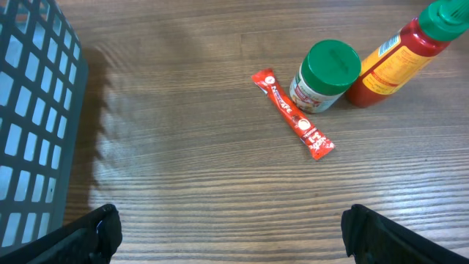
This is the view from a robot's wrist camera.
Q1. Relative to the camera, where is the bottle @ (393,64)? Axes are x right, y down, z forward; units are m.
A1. (0.187, -0.080, 0.278)

